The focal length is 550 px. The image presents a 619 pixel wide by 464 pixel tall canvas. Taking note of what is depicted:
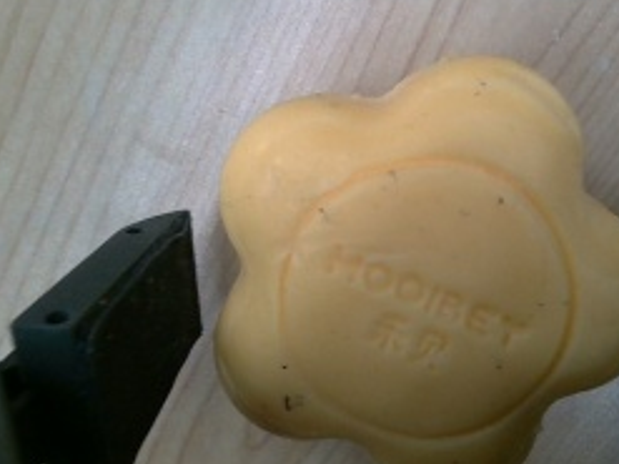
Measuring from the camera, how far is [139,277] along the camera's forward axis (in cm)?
7.6

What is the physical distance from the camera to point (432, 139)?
0.208ft

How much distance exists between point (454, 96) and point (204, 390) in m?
0.082

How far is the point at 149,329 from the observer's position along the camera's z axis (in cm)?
7.8

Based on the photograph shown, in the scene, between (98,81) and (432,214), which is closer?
(432,214)

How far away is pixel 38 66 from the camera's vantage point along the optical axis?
0.109 meters

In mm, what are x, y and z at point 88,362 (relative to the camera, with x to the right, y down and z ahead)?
(-25, 15, 64)

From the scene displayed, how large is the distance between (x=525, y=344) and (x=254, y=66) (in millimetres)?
69

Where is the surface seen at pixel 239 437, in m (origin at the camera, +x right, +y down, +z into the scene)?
(-0.015, 0.044, 0.117)

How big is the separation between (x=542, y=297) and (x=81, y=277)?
0.059 metres

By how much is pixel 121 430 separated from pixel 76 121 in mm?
64

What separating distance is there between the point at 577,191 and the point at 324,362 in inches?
1.48

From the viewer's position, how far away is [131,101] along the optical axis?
0.107m

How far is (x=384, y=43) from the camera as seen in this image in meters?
0.096

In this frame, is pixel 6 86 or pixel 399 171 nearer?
pixel 399 171

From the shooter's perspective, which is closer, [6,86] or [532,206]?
[532,206]

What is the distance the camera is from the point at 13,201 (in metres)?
0.116

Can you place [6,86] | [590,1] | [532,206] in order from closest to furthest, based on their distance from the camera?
1. [532,206]
2. [590,1]
3. [6,86]

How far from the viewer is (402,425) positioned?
0.231ft

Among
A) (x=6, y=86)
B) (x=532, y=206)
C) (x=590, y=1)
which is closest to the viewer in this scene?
(x=532, y=206)

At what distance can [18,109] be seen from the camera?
11.1cm

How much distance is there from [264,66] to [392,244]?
5.3cm

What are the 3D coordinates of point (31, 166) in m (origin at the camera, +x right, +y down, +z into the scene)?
(-0.055, -0.013, 0.113)
